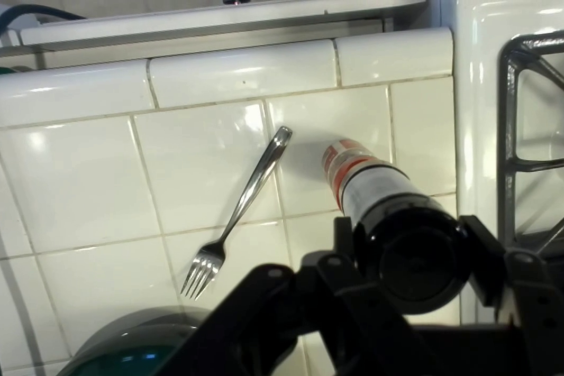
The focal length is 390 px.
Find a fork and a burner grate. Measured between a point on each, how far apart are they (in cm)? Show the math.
Fork: pixel (244, 205), depth ≈ 35.1 cm
Burner grate: pixel (509, 132), depth ≈ 37.2 cm
Offset across the image ≈ 25.9 cm
Depth offset = 37.2 − 35.1 = 2.1 cm
Straight-line distance = √(offset across the image² + depth offset²) = √(25.9² + 2.1²) = 26.0 cm
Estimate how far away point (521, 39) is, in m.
0.351
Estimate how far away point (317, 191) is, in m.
0.363
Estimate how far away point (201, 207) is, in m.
0.354
